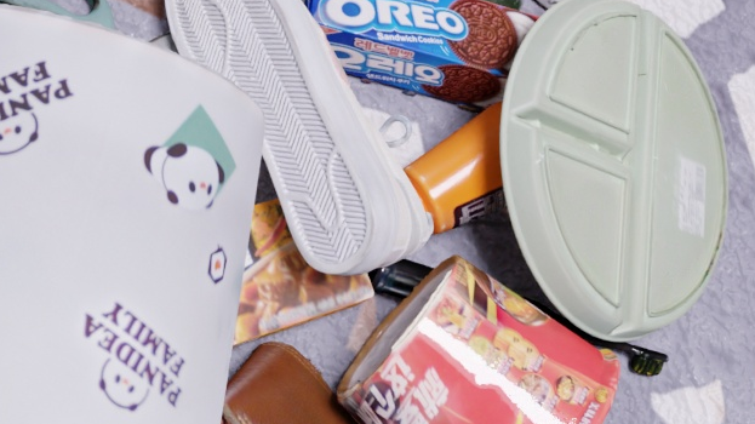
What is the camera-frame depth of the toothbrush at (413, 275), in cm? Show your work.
Edges: (372, 271), (666, 360)
True size across the line of sight ~ 19.8 cm
Size in pixels = sqrt((666 - 372)**2 + (360 - 271)**2) = 307 px
Focal length ~ 1110 px
Distance = focal length * true size / size in pixels = 1110 * 19.8 / 307 = 71.6 cm
